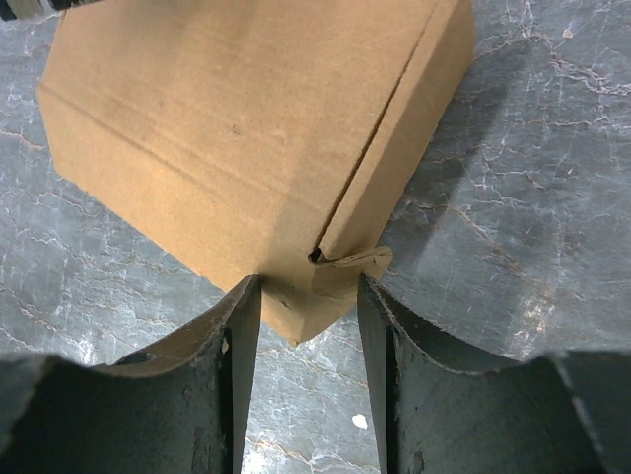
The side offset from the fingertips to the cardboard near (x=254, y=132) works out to 0.7 inches left.
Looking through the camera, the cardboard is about 5.4 inches away.
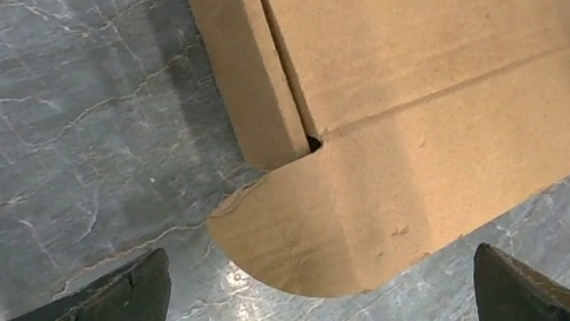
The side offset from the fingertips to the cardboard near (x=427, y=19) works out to 1.5 inches right.
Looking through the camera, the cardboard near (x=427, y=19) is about 7.3 inches away.
